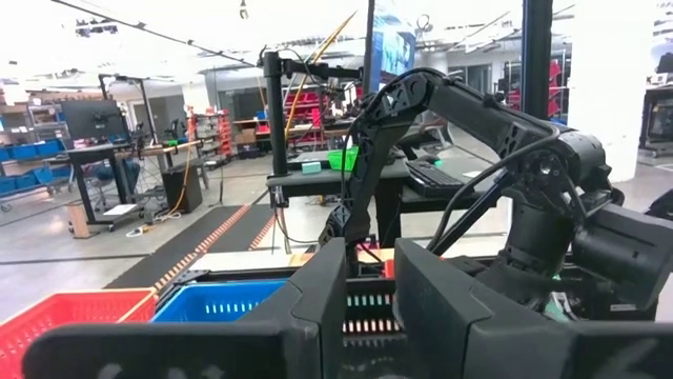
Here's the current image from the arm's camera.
To put the orange basket located at (110, 305) dead centre, is aiming the camera a bit more to the left the correct fix?
Yes
Starting from the centre of the picture, which direction leads away from the blue basket located at (204, 303), right or left?
Right
